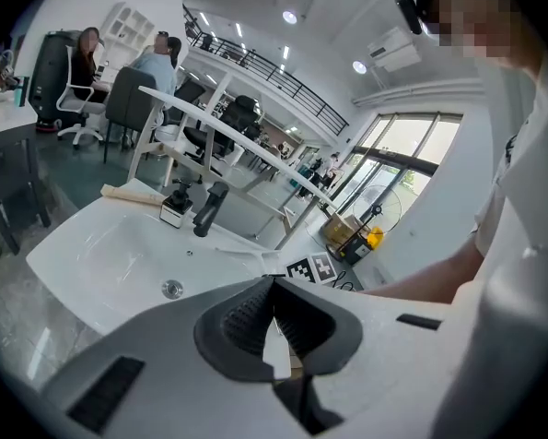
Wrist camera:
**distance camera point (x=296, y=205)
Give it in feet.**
10.7 ft

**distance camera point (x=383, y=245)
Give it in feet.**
7.0 ft

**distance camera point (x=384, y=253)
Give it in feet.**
6.8 ft

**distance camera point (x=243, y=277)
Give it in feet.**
1.3 ft

